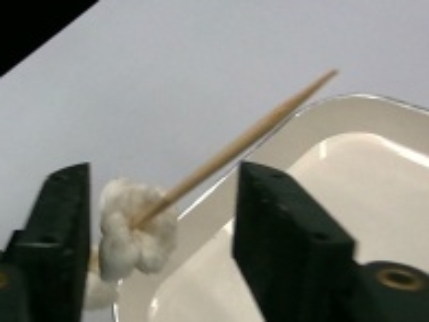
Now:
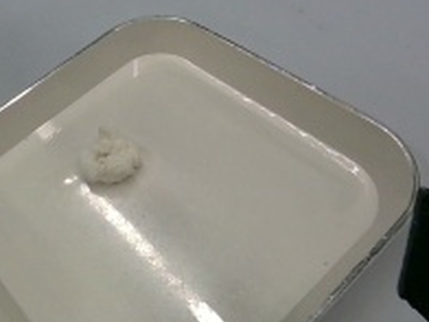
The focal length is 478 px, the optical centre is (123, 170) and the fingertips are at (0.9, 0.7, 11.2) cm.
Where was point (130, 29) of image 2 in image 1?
[312, 112]
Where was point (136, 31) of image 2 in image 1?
[320, 114]
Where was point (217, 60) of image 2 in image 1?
[420, 133]
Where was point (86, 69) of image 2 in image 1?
[268, 159]
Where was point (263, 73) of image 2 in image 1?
out of view
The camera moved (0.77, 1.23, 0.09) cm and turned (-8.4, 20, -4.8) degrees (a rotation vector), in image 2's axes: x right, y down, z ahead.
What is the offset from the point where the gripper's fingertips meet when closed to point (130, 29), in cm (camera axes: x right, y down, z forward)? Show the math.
Match in image 1: (312, 112)
Lens distortion: small
Corrected for the turn = (312, 112) rotated by (8.4, -20, 4.8) degrees = (145, 54)
Disparity in y = 54 - 29 = 25 px
Pixels from centre = 54 - 170 = -116 px
Depth = (focal length * move down - pixels from centre * move ahead) / disparity = (478 * 1.23 - (-116) * 0.09) / 25 = (587.94 - (-10.44)) / 25 = 598.38 / 25 = 23.9 cm
Right of the camera = (x - centre x) * depth / focal length = (130 - 123) * 23.9 / 478 = 0.3 cm
Down from the camera = (y - centre y) * depth / focal length = (29 - 170) * 23.9 / 478 = -7.0 cm
Offset = (right, down, depth) - fingertips = (0.3, -7.0, 23.9) - (0.9, 0.7, 11.2) = (-0.6, -7.7, 12.7) cm
Between the fingers? no
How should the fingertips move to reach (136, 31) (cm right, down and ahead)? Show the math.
Match in image 1: (320, 114)
Lens distortion: small
Corrected for the turn = (320, 114) rotated by (8.4, -20, 4.8) degrees = (152, 57)
Disparity in y = 57 - 31 = 26 px
Pixels from centre = 57 - 170 = -113 px
Depth = (focal length * move down - pixels from centre * move ahead) / disparity = (478 * 1.23 - (-113) * 0.09) / 26 = (587.94 - (-10.17)) / 26 = 598.11 / 26 = 23.0 cm
Right of the camera = (x - centre x) * depth / focal length = (136 - 123) * 23.0 / 478 = 0.6 cm
Down from the camera = (y - centre y) * depth / focal length = (31 - 170) * 23.0 / 478 = -6.7 cm
Offset = (right, down, depth) - fingertips = (0.6, -6.7, 23.0) - (0.9, 0.7, 11.2) = (-0.3, -7.4, 11.8) cm
Between the fingers? no
